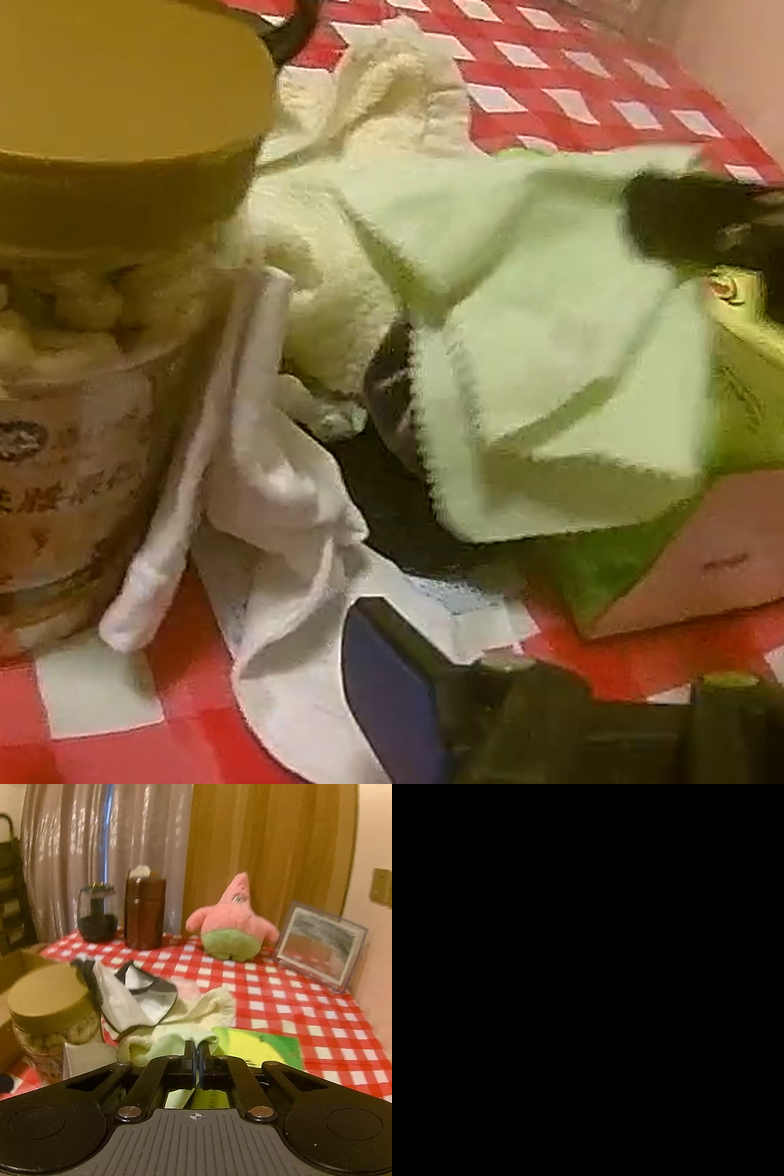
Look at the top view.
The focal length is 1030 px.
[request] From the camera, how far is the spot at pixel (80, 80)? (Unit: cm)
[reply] 15.4
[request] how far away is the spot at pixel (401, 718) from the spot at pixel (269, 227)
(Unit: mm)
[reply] 180
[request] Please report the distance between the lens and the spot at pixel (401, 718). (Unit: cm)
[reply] 11.7
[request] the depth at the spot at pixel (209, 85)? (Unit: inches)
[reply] 6.6
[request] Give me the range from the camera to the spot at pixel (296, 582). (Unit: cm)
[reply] 23.5
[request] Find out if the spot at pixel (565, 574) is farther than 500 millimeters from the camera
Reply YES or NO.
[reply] NO
